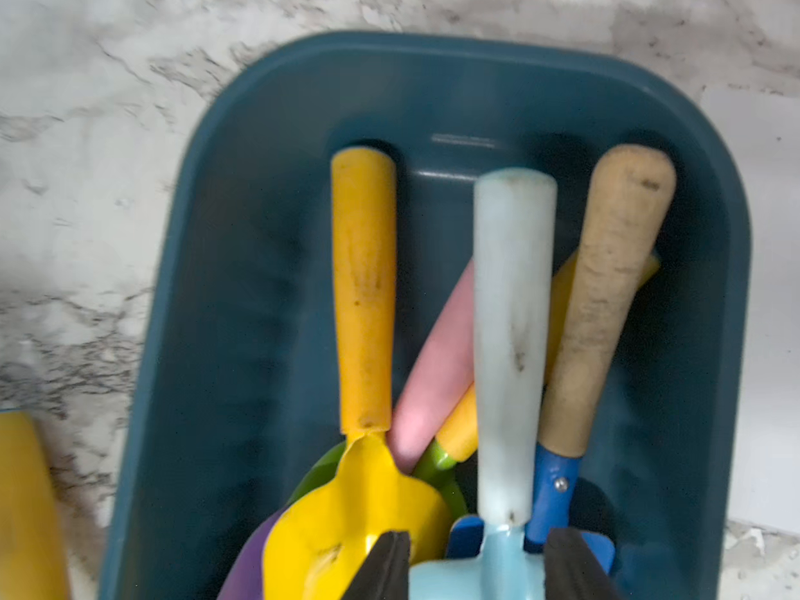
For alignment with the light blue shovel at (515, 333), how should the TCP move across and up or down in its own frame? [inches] right by 0.5 in and up by 1.0 in
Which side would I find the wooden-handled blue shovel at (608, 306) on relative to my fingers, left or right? right
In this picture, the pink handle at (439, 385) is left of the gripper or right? left
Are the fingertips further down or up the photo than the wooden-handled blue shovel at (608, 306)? down
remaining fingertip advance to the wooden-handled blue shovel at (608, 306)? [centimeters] 5.2 cm
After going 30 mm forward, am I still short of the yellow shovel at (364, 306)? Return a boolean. true
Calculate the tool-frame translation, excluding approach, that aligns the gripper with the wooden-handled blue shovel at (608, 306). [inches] right by 1.6 in and up by 1.3 in
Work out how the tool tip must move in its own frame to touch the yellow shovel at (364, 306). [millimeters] left by 37 mm, up by 22 mm and forward by 75 mm
